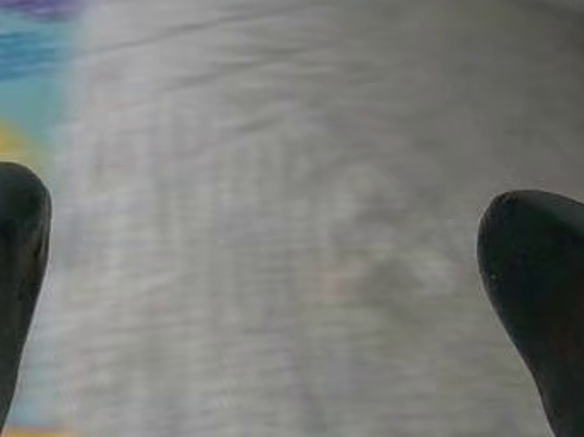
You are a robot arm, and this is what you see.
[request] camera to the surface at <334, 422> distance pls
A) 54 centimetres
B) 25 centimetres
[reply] A) 54 centimetres
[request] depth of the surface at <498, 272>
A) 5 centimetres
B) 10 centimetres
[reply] B) 10 centimetres
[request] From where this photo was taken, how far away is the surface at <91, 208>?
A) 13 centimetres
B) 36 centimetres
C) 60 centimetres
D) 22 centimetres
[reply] C) 60 centimetres
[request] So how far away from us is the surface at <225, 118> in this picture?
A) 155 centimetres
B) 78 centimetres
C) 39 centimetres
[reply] B) 78 centimetres
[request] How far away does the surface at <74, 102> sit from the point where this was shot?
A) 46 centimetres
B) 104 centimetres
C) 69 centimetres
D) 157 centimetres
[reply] C) 69 centimetres
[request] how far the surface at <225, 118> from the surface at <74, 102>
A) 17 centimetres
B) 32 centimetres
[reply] A) 17 centimetres
